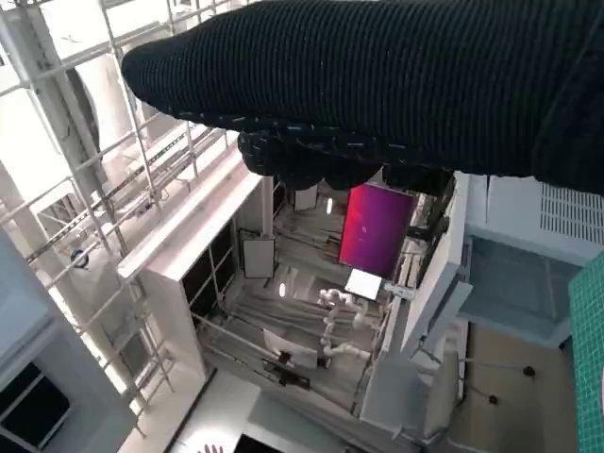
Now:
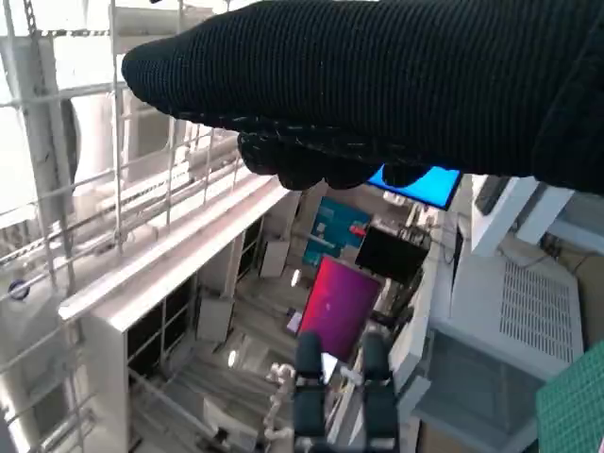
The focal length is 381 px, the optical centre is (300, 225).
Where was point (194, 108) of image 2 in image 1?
on the gripper
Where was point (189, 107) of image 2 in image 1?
on the gripper
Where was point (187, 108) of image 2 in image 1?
on the gripper
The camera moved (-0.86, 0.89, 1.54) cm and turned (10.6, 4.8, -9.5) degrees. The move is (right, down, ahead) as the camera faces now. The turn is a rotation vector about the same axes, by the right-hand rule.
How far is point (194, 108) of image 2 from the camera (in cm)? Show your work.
In image 1: it moves with the camera, so can't triangulate
Estimated depth ≈ 7.6 cm
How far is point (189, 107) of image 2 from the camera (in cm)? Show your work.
In image 1: it moves with the camera, so can't triangulate
Estimated depth ≈ 7.6 cm
